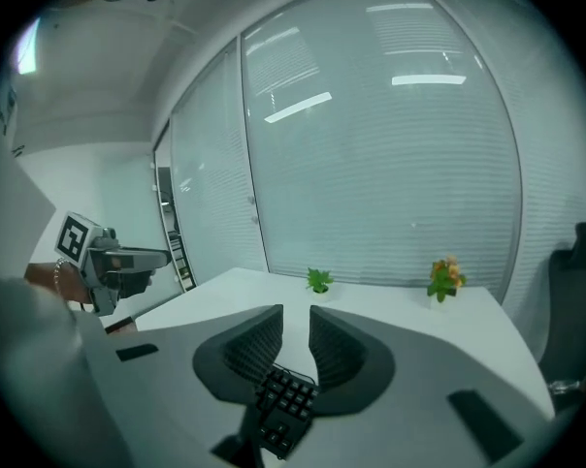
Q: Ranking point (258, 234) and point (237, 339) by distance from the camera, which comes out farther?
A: point (258, 234)
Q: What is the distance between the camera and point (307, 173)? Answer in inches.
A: 20.8in
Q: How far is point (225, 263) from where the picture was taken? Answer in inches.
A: 34.5in
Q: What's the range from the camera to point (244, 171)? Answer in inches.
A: 25.7in
